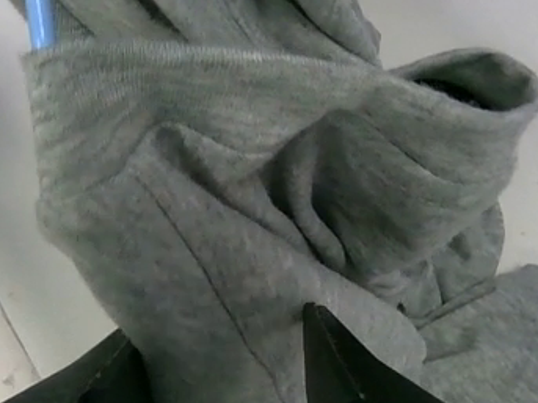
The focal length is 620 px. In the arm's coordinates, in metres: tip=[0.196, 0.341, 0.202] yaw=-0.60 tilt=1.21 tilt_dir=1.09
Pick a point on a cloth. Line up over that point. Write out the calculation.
Cloth: pixel (239, 171)
Where the gripper would land: (232, 319)
Gap right in the image ≈ 0.014 m
Gap up in the image ≈ 0.023 m
Image right, in the arm's axes = (cos(yaw), sin(yaw)) = (cos(-0.60), sin(-0.60)) = (0.825, -0.565)
Image up, in the arm's axes = (-sin(yaw), cos(yaw)) = (0.565, 0.825)
Move = gap right * image right + gap up * image up = 0.014 * (0.825, -0.565) + 0.023 * (0.565, 0.825) = (0.025, 0.011) m
Target = tip + move = (0.196, 0.341) + (0.025, 0.011) = (0.221, 0.352) m
Length of the move = sqrt(0.025^2 + 0.011^2) = 0.027 m
Already lined up (within 0.02 m)? 0.027 >= 0.02, so no
